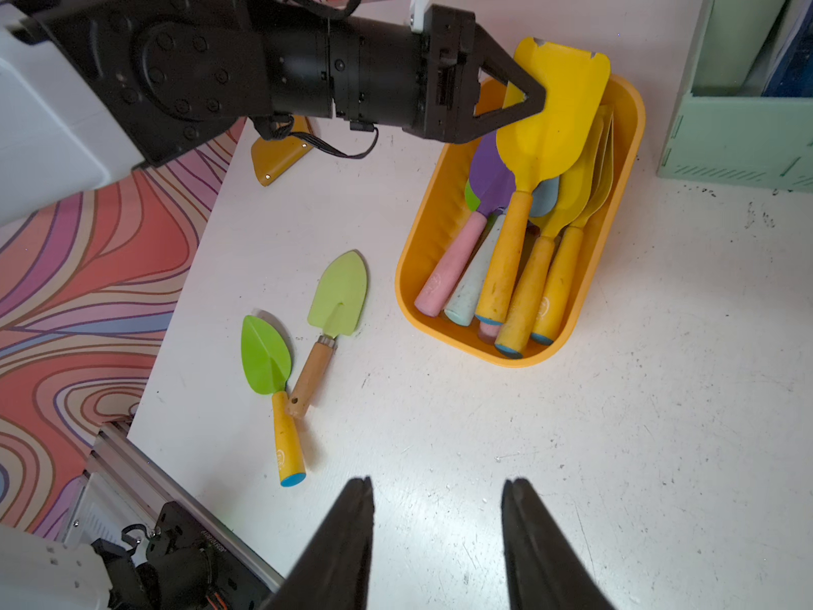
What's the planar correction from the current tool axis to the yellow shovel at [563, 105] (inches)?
Go 3.5in right and 3.9in up.
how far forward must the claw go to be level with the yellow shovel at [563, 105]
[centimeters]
I'd say 23.8cm.
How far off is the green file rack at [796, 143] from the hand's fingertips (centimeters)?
The gap is 32.5cm.
